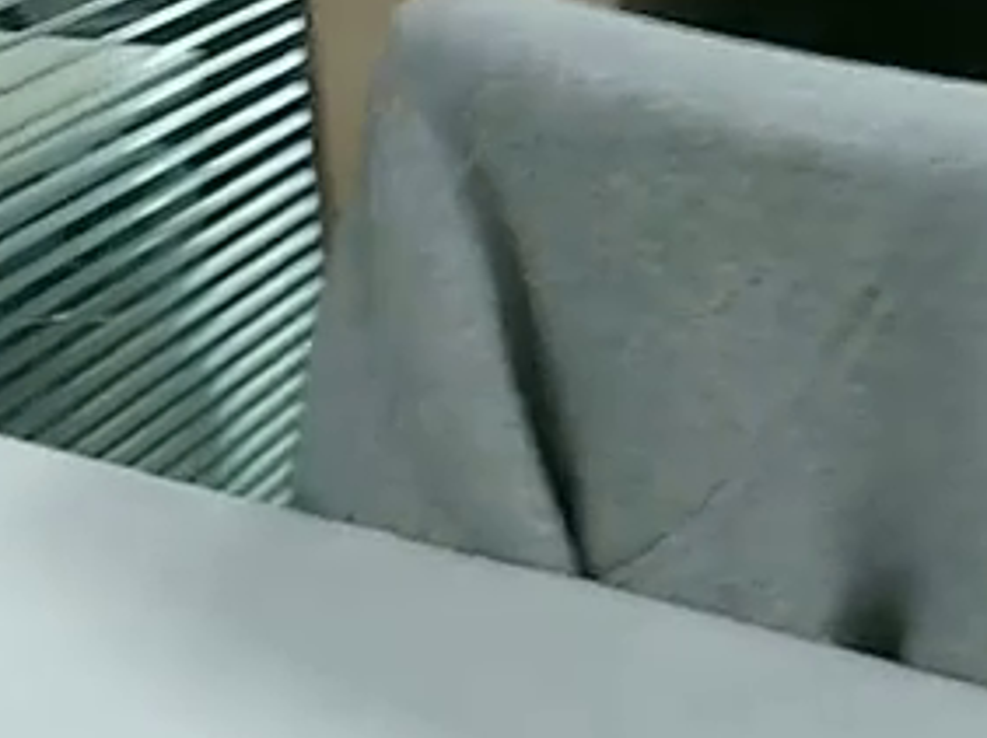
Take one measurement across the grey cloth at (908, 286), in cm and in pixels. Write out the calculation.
True span ≈ 17.7 cm
Edge pixels: (844, 643), (946, 82)
Span in the image = √((946 - 844)² + (643 - 82)²) = 570 px
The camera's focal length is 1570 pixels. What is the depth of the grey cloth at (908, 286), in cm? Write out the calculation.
Distance = focal length · true span / span in the image = 1570 · 17.7 / 570 = 48.8 cm
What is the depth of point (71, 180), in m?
0.935
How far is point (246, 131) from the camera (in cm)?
104.2
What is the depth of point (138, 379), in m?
1.027
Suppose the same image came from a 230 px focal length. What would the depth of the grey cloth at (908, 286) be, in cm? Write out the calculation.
Distance = focal length · true span / span in the image = 230 · 17.7 / 570 = 7.1 cm
